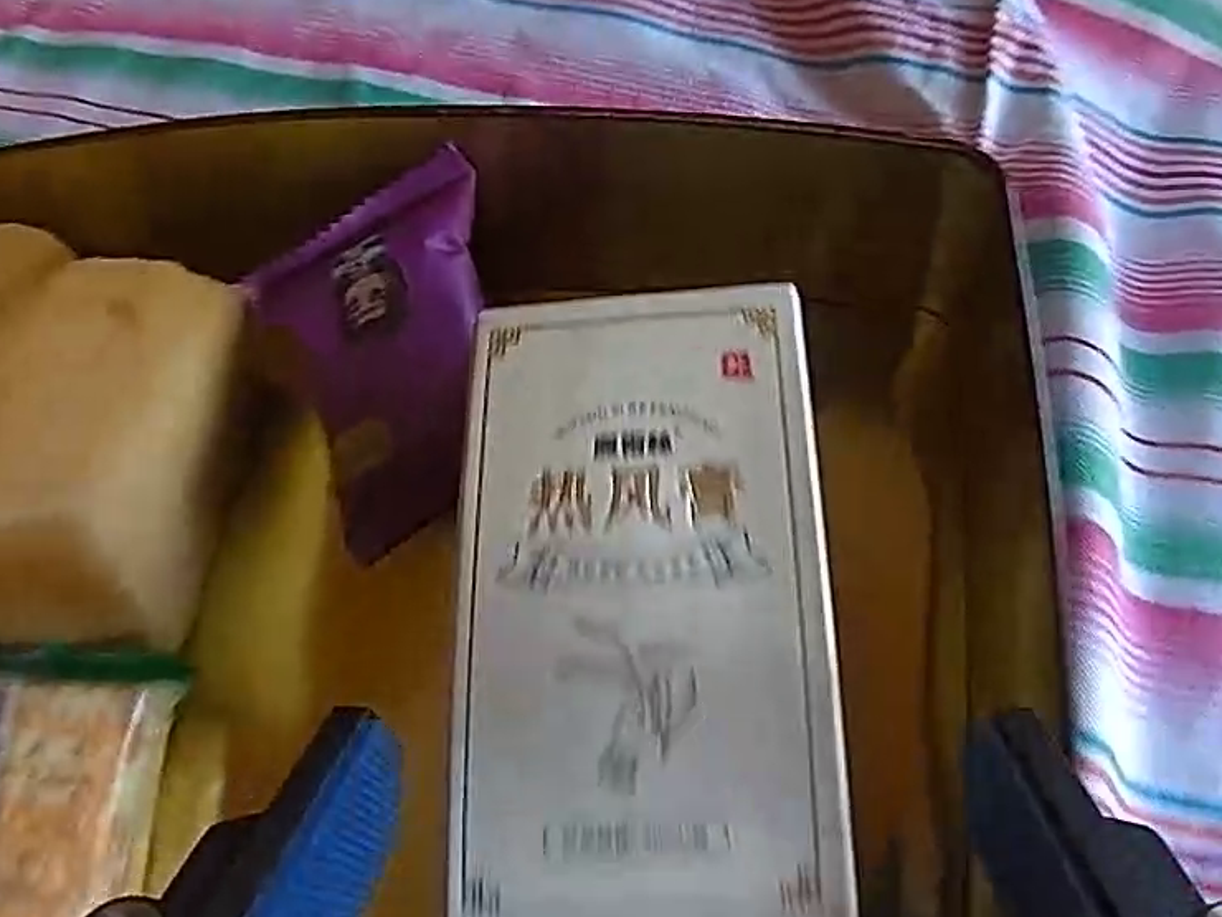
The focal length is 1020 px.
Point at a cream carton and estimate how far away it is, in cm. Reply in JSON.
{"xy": [654, 615], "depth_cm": 13.1}
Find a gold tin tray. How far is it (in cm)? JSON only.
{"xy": [968, 318], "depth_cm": 18.5}
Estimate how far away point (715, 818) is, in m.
0.12
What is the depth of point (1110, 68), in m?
0.26
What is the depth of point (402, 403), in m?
0.18
